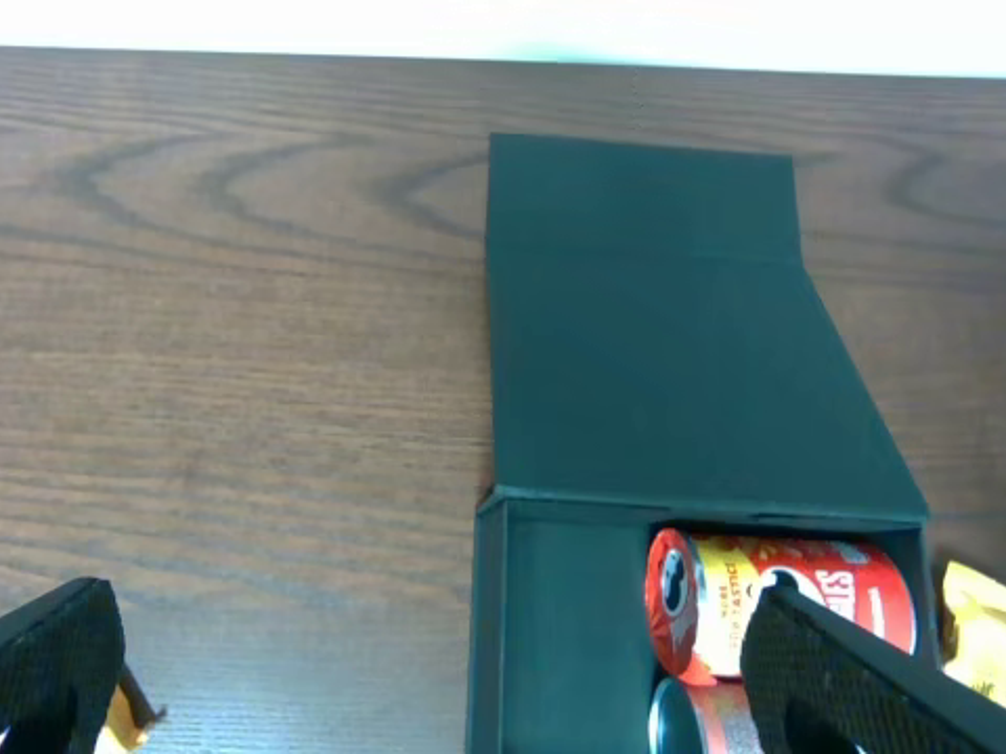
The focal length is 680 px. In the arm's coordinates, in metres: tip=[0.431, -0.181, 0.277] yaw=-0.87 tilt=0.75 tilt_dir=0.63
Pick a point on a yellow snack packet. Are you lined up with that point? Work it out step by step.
Yellow snack packet: pixel (1002, 635)
Where the gripper would land if lowered vertically: (390, 590)
Error right in the picture ≈ 0.314 m
Error up in the picture ≈ -0.022 m
Picture right, in the arm's axes = (cos(yaw), sin(yaw)) = (cos(-0.87), sin(-0.87)) = (0.645, -0.764)
Picture up, in the arm's axes = (-sin(yaw), cos(yaw)) = (0.764, 0.645)
Move = error right × picture right + error up × picture up = 0.314 × (0.645, -0.764) + (-0.022) × (0.764, 0.645) = (0.186, -0.254) m
Goal = tip + move = (0.431, -0.181) + (0.186, -0.254) = (0.617, -0.435) m
Length of the move = √(0.186² + (-0.254)²) = 0.315 m
Lined up (within 0.02 m)? 0.315 ≥ 0.02, so no
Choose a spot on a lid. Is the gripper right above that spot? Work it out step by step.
Lid: pixel (682, 398)
Where the gripper would land if lowered vertically: (390, 590)
Error right in the picture ≈ 0.143 m
Error up in the picture ≈ 0.092 m
Picture right, in the arm's axes = (cos(yaw), sin(yaw)) = (cos(-0.87), sin(-0.87)) = (0.645, -0.764)
Picture up, in the arm's axes = (-sin(yaw), cos(yaw)) = (0.764, 0.645)
Move = error right × picture right + error up × picture up = 0.143 × (0.645, -0.764) + 0.092 × (0.764, 0.645) = (0.163, -0.050) m
Goal = tip + move = (0.431, -0.181) + (0.163, -0.050) = (0.594, -0.231) m
Length of the move = √(0.163² + (-0.050)²) = 0.170 m
Lined up (within 0.02 m)? 0.170 ≥ 0.02, so no
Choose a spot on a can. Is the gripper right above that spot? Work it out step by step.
Can: pixel (709, 568)
Where the gripper would land if lowered vertically: (390, 590)
Error right in the picture ≈ 0.145 m
Error up in the picture ≈ 0.010 m
Picture right, in the arm's axes = (cos(yaw), sin(yaw)) = (cos(-0.87), sin(-0.87)) = (0.645, -0.764)
Picture up, in the arm's axes = (-sin(yaw), cos(yaw)) = (0.764, 0.645)
Move = error right × picture right + error up × picture up = 0.145 × (0.645, -0.764) + 0.010 × (0.764, 0.645) = (0.101, -0.104) m
Goal = tip + move = (0.431, -0.181) + (0.101, -0.104) = (0.532, -0.285) m
Length of the move = √(0.101² + (-0.104)²) = 0.145 m
Lined up (within 0.02 m)? 0.145 ≥ 0.02, so no
